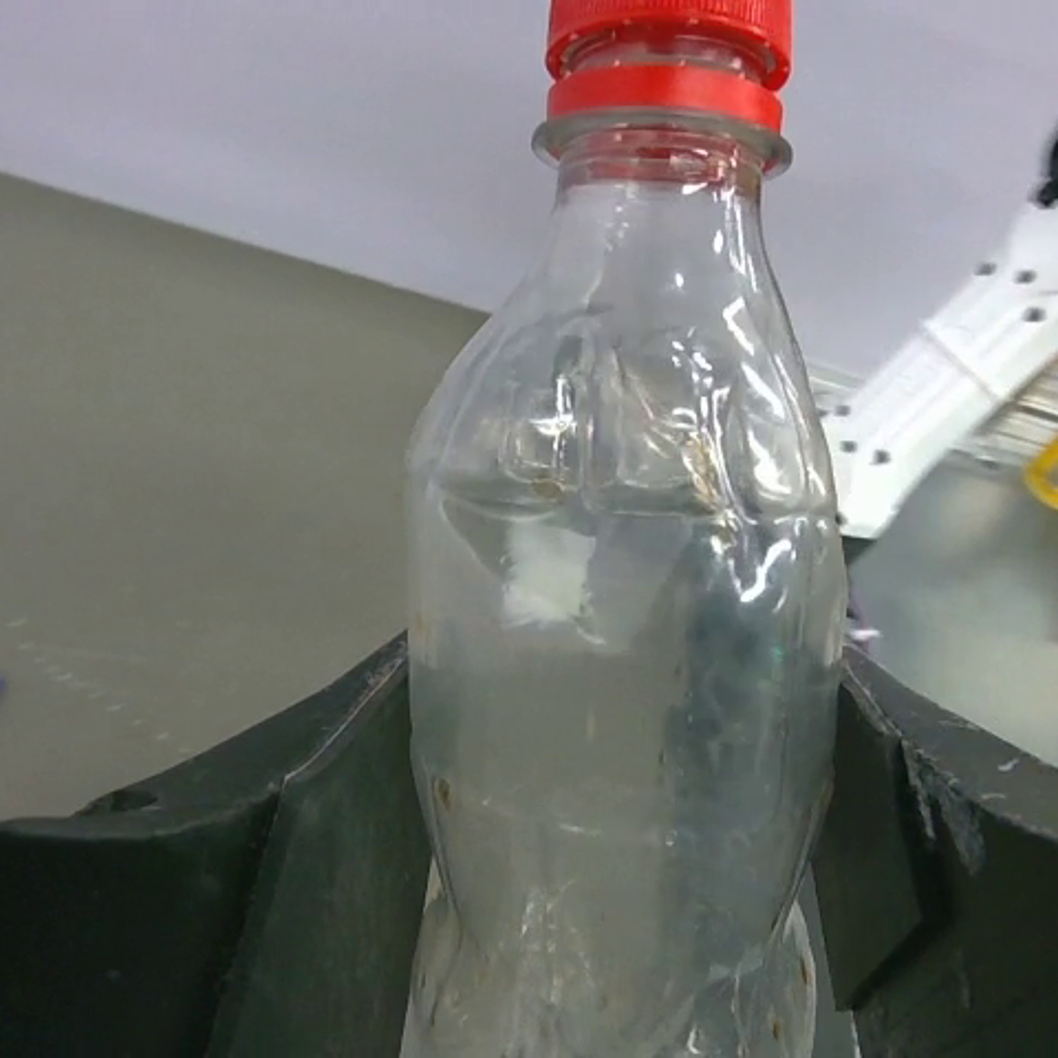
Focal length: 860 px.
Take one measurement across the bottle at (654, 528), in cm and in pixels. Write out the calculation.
Physical size ≈ 5.1 cm
Edges: (408, 528), (836, 529)
Apparent size = √((836 − 408)² + (529 − 528)²) = 428 px
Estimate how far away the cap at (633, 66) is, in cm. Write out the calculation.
Physical size ≈ 2.8 cm
Edges: (547, 66), (790, 66)
Apparent size = 790 − 547 = 243 px
Distance from the camera = focal length × physical size ÷ apparent size = 860 × 2.8 ÷ 243 = 9.9 cm
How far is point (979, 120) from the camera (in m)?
0.638
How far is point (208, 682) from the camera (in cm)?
48.5
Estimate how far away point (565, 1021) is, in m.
0.100
